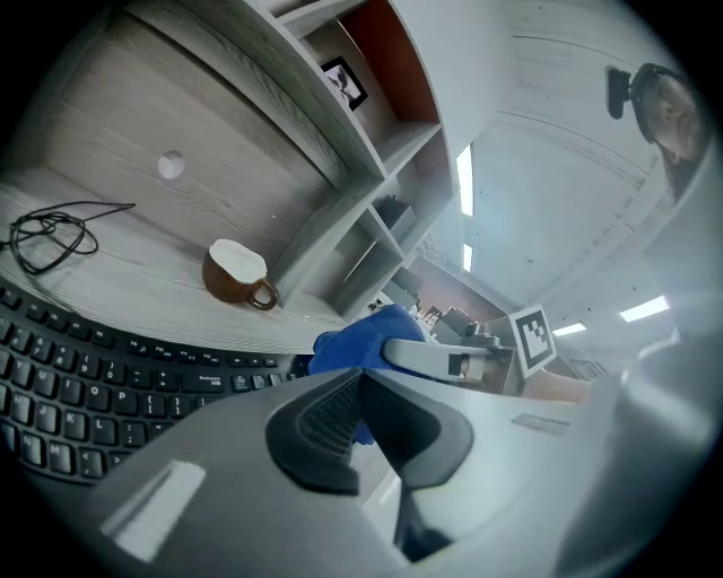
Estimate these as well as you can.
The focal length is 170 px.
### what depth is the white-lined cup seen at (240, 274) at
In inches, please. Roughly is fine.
~8 inches.

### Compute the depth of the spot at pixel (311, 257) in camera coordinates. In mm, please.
~334 millimetres.

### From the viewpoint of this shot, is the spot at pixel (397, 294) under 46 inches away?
No.

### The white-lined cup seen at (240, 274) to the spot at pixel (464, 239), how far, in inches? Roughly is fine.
~169 inches.

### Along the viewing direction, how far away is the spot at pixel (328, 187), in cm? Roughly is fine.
~37 centimetres.

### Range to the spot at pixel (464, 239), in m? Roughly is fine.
~3.47 metres.

